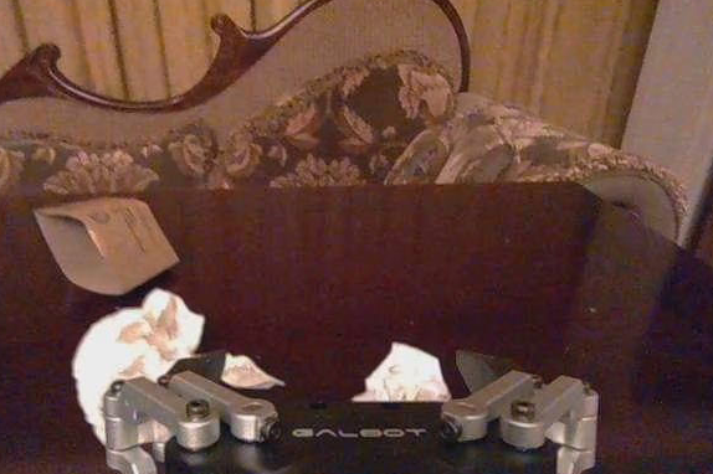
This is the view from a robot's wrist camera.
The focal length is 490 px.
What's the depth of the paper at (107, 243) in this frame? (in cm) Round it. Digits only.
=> 33
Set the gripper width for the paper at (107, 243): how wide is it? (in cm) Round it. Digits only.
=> 8
